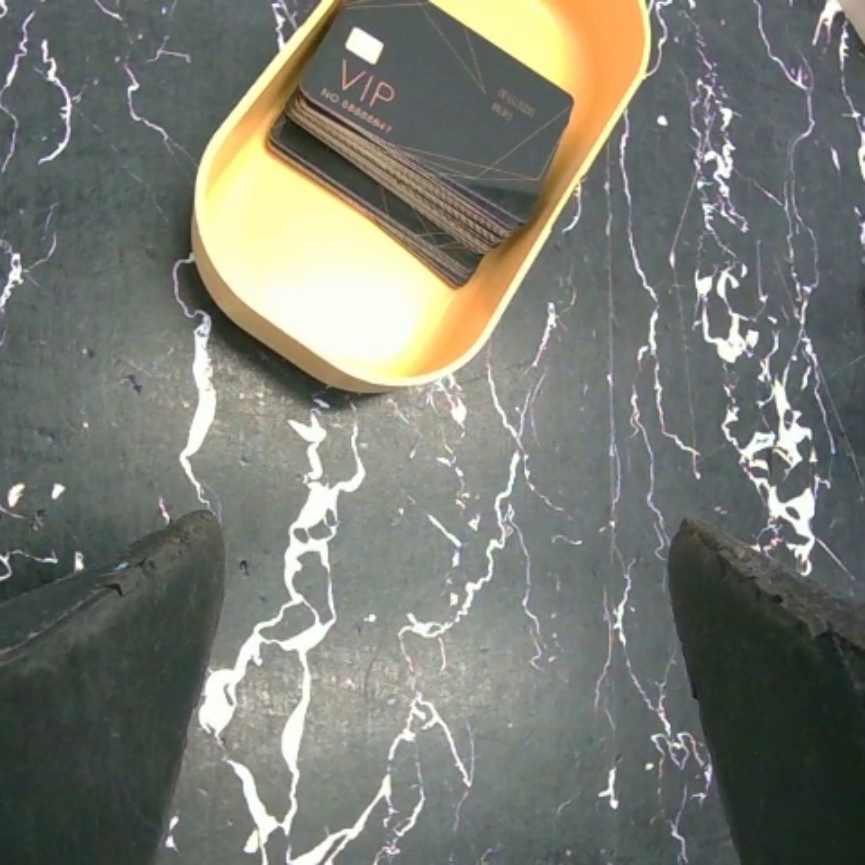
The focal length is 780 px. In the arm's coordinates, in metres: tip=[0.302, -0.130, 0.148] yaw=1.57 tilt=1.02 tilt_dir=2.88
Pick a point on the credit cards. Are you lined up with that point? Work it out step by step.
Credit cards: at (427, 118)
Spot straight below the gripper: (300, 522)
Offset right in the image ≈ 0.032 m
Offset up in the image ≈ 0.135 m
Image right, in the arm's axes = (cos(yaw), sin(yaw)) = (cos(1.57), sin(1.57)) = (0.001, 1.000)
Image up, in the arm's axes = (-sin(yaw), cos(yaw)) = (-1.000, 0.001)
Move = offset right · image right + offset up · image up = 0.032 · (0.001, 1.000) + 0.135 · (-1.000, 0.001) = (-0.135, 0.032) m
New position = tip + move = (0.302, -0.130) + (-0.135, 0.032) = (0.167, -0.098) m
Length of the move = √((-0.135)² + 0.032²) = 0.139 m
Lined up (within 0.02 m)? 0.139 ≥ 0.02, so no
